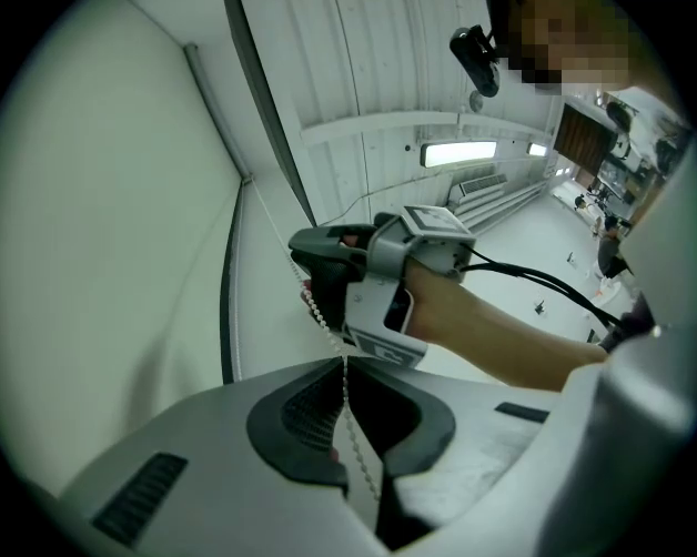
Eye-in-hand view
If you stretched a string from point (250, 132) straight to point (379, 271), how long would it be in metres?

Approx. 0.99m

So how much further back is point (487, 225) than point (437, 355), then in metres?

Approx. 0.75m

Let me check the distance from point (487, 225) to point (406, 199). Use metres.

Approx. 1.71m

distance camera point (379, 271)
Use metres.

Approx. 0.13m

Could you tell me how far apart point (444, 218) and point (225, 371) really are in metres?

Approx. 0.36m

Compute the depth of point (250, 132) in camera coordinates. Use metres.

Approx. 0.59m

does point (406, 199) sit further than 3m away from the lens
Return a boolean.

False

